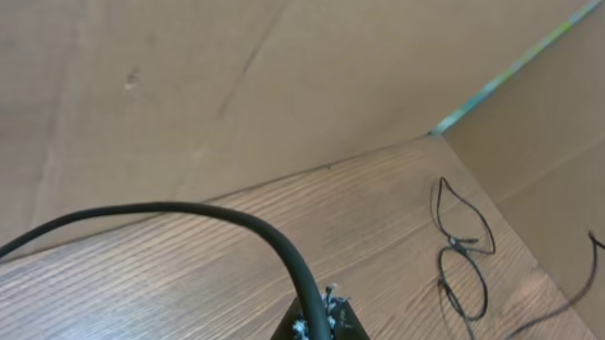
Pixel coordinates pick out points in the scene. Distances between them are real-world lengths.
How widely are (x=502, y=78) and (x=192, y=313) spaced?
801 mm

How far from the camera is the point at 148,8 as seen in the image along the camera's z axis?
0.811 ft

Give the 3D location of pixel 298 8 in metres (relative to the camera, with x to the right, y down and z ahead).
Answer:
(-0.002, -0.126, 0.321)

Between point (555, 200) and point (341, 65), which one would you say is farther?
point (555, 200)

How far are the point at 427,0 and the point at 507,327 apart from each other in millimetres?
600

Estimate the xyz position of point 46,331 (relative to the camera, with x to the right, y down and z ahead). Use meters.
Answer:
(-0.228, 0.145, 0.381)

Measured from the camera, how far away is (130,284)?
0.440 metres

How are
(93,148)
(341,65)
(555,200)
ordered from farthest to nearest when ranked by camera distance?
1. (555,200)
2. (341,65)
3. (93,148)

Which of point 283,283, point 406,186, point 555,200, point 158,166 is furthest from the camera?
point 555,200

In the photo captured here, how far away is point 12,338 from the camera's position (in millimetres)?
366

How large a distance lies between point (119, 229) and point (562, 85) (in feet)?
2.762

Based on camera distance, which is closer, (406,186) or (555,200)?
(406,186)

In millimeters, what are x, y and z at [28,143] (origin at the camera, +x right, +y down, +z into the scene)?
(-184, -18, 287)

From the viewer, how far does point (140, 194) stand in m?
0.437

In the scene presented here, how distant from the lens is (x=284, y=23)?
0.327 m

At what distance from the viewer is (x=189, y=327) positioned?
1.458 ft

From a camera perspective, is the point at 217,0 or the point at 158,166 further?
the point at 158,166

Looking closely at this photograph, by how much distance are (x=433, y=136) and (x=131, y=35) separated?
849mm

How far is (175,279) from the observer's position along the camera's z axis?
1.533 ft

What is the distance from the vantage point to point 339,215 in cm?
66.0

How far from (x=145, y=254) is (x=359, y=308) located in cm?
29.3

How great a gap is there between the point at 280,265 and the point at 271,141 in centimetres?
16.6

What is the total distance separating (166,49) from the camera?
0.929 feet
